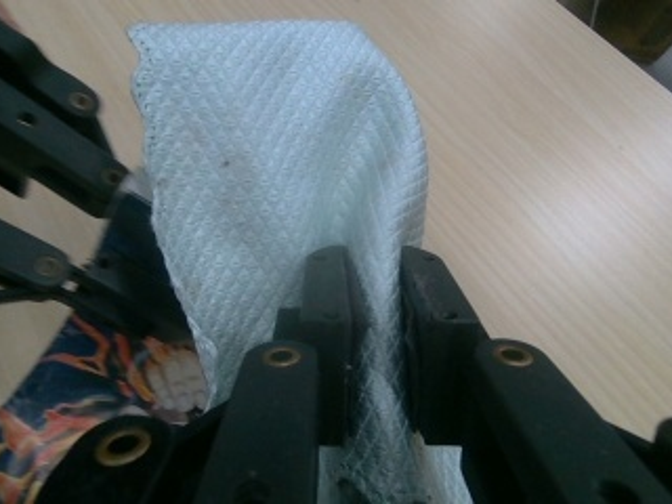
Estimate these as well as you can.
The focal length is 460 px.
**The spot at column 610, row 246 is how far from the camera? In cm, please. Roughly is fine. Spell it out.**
Twenty-nine centimetres.

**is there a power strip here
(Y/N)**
N.

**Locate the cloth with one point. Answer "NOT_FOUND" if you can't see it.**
column 282, row 158

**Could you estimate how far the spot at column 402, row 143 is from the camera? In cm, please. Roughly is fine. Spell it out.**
Ten centimetres.

